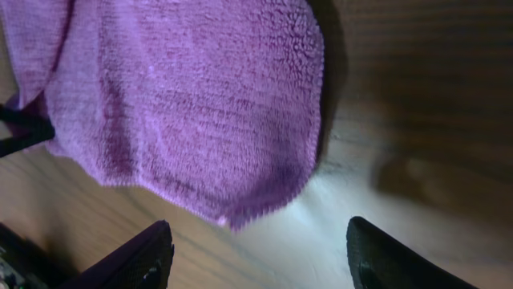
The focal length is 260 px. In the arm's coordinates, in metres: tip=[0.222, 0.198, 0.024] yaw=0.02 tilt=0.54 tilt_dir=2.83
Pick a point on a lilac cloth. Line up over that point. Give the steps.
Lilac cloth: pixel (173, 83)
Spot straight below the gripper: (285, 205)
Offset right in the image ≈ -0.072 m
Offset up in the image ≈ 0.052 m
Image right, in the arm's axes = (cos(yaw), sin(yaw)) = (cos(0.02), sin(0.02)) = (1.000, 0.020)
Image up, in the arm's axes = (-sin(yaw), cos(yaw)) = (-0.020, 1.000)
Move = offset right · image right + offset up · image up = -0.072 · (1.000, 0.020) + 0.052 · (-0.020, 1.000) = (-0.073, 0.051) m
New position = tip + move = (0.222, 0.198) + (-0.073, 0.051) = (0.149, 0.249) m
Distance to move = √((-0.073)² + 0.051²) = 0.089 m
Lined up before moving (within 0.02 m)? 0.089 ≥ 0.02, so no
